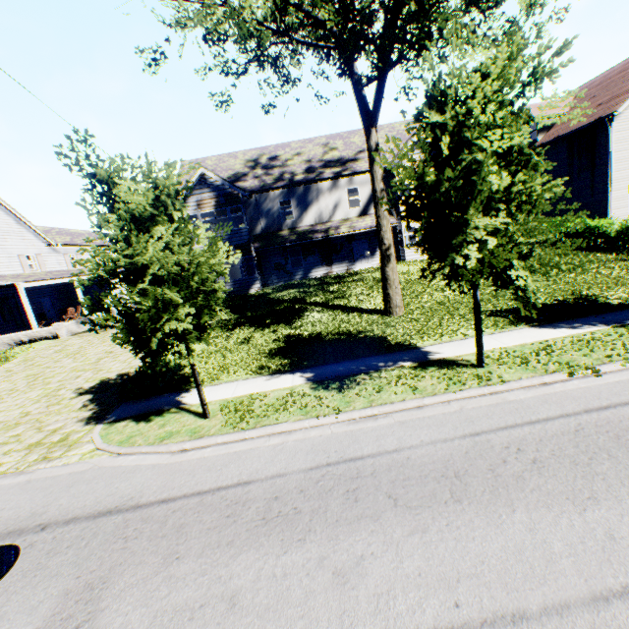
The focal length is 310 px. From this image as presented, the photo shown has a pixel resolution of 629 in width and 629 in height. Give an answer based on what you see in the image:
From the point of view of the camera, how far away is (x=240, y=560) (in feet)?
13.5

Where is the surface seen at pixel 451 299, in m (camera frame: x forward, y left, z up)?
(14.02, -6.11, 0.68)

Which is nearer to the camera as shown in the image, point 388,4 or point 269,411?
point 269,411

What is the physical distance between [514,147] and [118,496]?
34.1ft

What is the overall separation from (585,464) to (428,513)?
250cm

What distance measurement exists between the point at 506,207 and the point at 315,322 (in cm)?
887

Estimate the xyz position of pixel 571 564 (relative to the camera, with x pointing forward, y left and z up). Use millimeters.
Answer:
(3371, -2755, -2681)

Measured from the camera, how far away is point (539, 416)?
231 inches

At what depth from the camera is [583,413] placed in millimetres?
5730

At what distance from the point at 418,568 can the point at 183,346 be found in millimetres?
12040

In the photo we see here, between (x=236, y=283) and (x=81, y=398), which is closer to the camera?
(x=81, y=398)

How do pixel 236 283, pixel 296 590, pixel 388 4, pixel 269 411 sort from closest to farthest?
pixel 296 590, pixel 269 411, pixel 388 4, pixel 236 283

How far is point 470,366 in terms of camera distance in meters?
8.13

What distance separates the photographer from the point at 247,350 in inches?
492

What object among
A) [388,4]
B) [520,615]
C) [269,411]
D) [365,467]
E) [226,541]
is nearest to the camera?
[520,615]

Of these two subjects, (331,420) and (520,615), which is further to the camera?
(331,420)

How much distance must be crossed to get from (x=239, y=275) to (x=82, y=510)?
29573mm

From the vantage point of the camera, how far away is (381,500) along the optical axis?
4629mm

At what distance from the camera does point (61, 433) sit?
8.66m

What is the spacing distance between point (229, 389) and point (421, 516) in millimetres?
6610

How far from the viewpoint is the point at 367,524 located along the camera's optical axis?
4289 millimetres

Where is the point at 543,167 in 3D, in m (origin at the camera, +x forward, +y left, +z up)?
(6.69, -4.86, 3.13)

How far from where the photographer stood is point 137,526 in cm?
500
